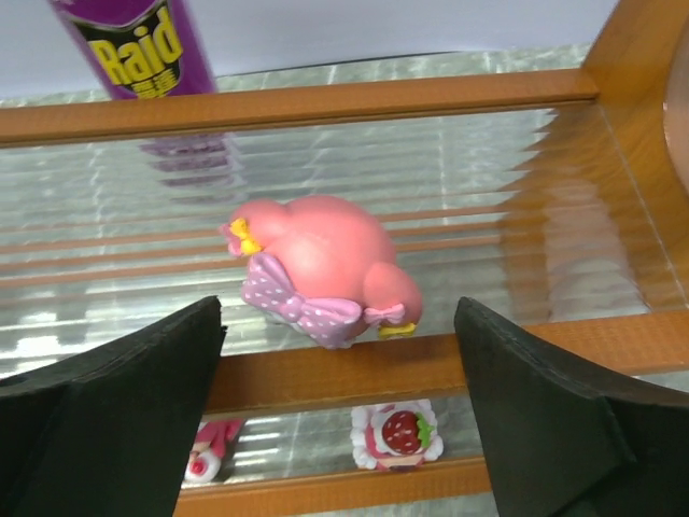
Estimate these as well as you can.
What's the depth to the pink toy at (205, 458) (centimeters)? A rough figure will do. 25
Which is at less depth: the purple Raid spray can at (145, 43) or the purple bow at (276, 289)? purple bow
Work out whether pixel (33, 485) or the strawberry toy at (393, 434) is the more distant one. strawberry toy at (393, 434)
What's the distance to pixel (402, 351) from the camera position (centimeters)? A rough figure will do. 14
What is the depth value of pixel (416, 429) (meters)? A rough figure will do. 0.21
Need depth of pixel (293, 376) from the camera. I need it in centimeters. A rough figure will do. 14
